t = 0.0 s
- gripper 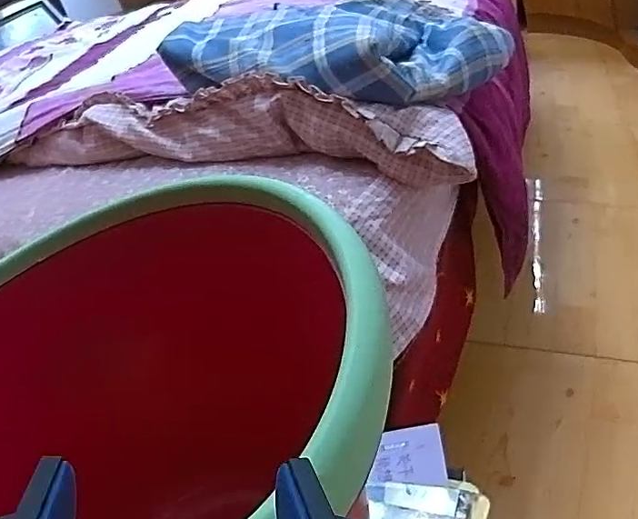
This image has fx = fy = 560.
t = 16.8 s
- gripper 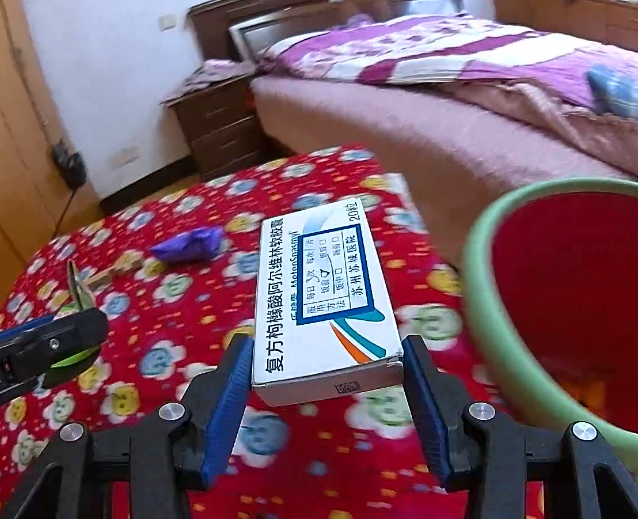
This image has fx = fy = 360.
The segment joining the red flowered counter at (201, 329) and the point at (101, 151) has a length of 2011 millimeters.
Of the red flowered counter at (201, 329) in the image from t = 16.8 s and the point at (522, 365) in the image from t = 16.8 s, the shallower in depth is the point at (522, 365) in the image from t = 16.8 s.
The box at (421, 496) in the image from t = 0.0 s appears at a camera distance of 391 millimeters.
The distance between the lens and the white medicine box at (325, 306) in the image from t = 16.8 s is 123 millimeters.
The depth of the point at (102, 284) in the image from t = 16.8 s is 337 millimeters.
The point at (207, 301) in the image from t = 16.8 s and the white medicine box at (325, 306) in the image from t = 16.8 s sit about 181 millimeters from each other.
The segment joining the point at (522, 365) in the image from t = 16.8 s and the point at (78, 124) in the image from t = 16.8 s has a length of 2215 millimeters.
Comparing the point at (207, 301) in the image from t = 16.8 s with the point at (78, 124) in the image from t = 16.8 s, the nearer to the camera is the point at (207, 301) in the image from t = 16.8 s.
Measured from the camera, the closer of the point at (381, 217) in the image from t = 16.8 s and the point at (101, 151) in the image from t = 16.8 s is the point at (381, 217) in the image from t = 16.8 s.
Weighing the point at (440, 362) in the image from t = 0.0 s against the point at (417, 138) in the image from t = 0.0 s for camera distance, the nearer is the point at (417, 138) in the image from t = 0.0 s.
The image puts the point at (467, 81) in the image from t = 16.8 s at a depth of 770 millimeters.
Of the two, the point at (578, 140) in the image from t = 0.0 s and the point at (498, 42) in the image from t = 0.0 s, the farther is the point at (578, 140) in the image from t = 0.0 s.
